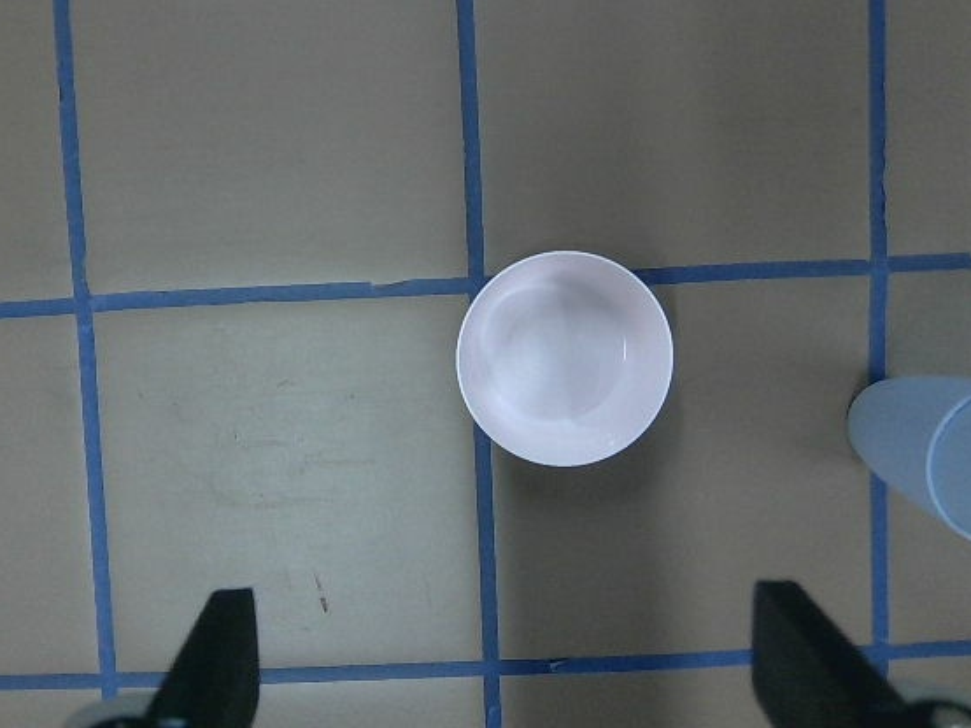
How far off is the cup near (919, 430) from the hand's fingertips (centimetres)?
Answer: The fingertips are 33.0 cm from the cup near (919, 430).
